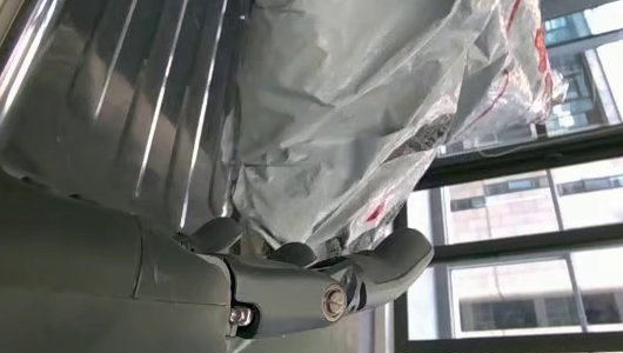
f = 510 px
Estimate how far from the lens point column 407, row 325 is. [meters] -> 3.354m
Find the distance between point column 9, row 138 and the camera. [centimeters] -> 23.5cm
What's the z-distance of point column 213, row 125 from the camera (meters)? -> 0.391m
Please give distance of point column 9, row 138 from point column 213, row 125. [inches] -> 6.8in
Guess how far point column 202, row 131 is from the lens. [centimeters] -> 37.7cm
